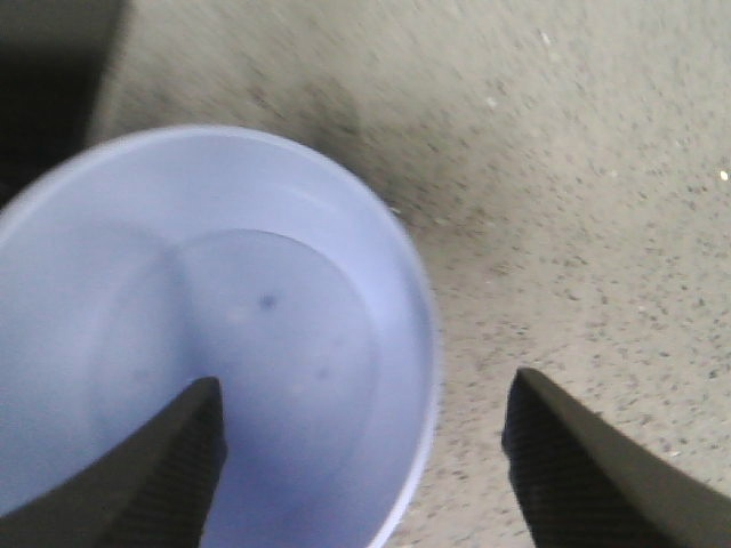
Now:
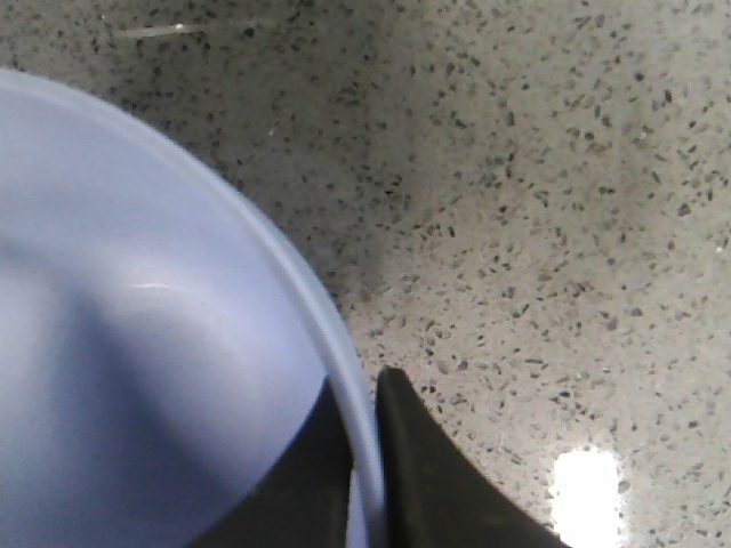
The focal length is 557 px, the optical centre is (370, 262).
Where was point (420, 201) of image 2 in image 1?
[542, 342]
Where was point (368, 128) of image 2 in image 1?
[510, 290]
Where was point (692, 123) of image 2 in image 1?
[718, 321]
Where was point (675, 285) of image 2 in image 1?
[711, 425]
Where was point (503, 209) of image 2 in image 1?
[597, 356]
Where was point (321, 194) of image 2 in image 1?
[474, 327]
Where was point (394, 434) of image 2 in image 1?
on the gripper
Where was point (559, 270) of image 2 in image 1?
[634, 403]
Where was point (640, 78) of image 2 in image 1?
[685, 288]
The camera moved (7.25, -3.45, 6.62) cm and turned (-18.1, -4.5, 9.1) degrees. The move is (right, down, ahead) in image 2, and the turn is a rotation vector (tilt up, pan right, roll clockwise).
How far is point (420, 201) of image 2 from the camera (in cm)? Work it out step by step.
In image 1: (542, 342)
Lens distortion: small
Without the rotation = (542, 342) rotated by (18.1, 4.5, -9.1) degrees = (591, 132)
Parallax in x = 591 - 420 = 171 px
Pixels from centre = 591 - 370 = 221 px
Depth = (focal length · move right - pixels from centre · move ahead) / parallax = (557 · 7.25 - 221 · 6.62) / 171 = (4038.25 - 1463.02) / 171 = 2575.23 / 171 = 15.1 cm
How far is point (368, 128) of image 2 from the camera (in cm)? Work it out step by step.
In image 1: (510, 290)
Lens distortion: small
Without the rotation = (510, 290) rotated by (18.1, 4.5, -9.1) degrees = (553, 81)
Parallax in x = 553 - 368 = 185 px
Pixels from centre = 553 - 370 = 183 px
Depth = (focal length · move right - pixels from centre · move ahead) / parallax = (557 · 7.25 - 183 · 6.62) / 185 = (4038.25 - 1211.46) / 185 = 2826.79 / 185 = 15.3 cm
